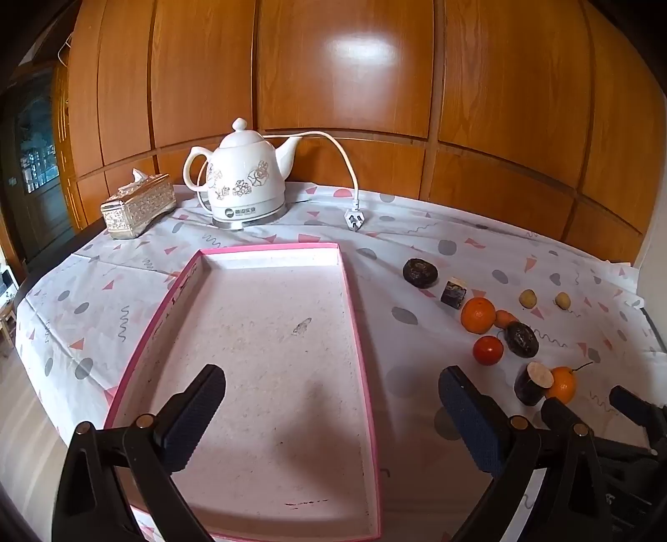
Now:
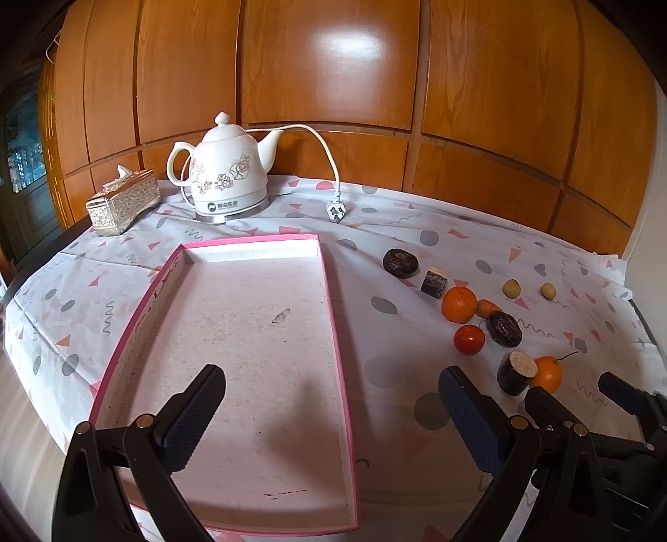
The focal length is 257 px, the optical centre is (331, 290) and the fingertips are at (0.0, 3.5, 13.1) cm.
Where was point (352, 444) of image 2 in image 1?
[376, 455]
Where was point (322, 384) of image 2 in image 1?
[343, 395]
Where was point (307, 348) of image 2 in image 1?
[328, 358]
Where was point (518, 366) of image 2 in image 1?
[535, 377]
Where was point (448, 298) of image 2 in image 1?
[467, 308]
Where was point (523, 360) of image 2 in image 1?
[539, 370]
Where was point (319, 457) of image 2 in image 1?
[340, 467]
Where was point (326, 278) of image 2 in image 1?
[348, 287]
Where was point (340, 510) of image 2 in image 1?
[360, 520]
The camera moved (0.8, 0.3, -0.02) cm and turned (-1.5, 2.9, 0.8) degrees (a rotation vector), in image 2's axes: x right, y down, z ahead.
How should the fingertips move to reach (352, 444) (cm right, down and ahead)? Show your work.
Same point in image 1: (376, 455)
Lens distortion: too large to triangulate
Depth by eye ~ 12.5 cm
Right of the camera ~ 1.2 cm
Down from the camera ~ 8.6 cm
Offset = (right, down, depth) - fingertips = (1.2, 8.6, 12.5) - (0.0, 3.5, 13.1) = (1.2, 5.1, -0.6) cm
Would closing now pinch that exact spot? no
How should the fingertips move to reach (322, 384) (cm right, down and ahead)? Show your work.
Same point in image 1: (343, 395)
Lens distortion: small
With the camera's turn undone = (343, 395) rotated by (1.5, -2.9, -0.8) degrees = (331, 387)
Disparity in x = 331 - 322 = 9 px, too small to triangulate
Depth by eye ~ 18.6 cm
Right of the camera ~ -0.7 cm
Down from the camera ~ 7.1 cm
Offset = (right, down, depth) - fingertips = (-0.7, 7.1, 18.6) - (0.0, 3.5, 13.1) = (-0.7, 3.6, 5.5) cm
Would closing now pinch that exact spot? no
